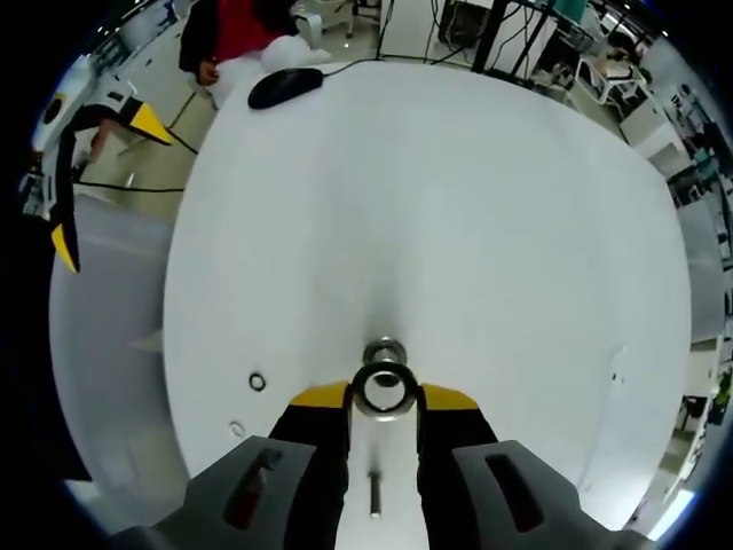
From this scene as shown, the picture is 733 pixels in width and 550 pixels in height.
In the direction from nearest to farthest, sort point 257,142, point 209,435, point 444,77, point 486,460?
point 486,460
point 209,435
point 257,142
point 444,77

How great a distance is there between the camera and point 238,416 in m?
0.186

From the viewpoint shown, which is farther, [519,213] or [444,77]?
[444,77]

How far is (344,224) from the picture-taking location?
0.216 m

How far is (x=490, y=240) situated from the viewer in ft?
0.702

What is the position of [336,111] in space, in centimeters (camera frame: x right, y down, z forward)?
(-4.6, -20.5, 24.2)

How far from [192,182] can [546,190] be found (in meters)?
0.442

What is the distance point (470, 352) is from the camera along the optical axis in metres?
0.197

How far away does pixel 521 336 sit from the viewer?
0.650 feet

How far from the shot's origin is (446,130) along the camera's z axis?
0.237 metres

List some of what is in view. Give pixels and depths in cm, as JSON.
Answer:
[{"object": "large washer", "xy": [380, 391], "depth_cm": 19.1}]

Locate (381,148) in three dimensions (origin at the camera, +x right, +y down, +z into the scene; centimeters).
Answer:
(0.8, -14.0, 23.1)

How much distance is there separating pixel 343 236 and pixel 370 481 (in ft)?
0.780

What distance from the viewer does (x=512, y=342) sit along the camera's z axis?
7.77 inches

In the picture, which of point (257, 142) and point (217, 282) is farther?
point (257, 142)

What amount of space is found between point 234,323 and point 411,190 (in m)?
0.213

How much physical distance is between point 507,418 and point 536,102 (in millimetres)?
467

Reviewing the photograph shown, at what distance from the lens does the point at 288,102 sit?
248 millimetres
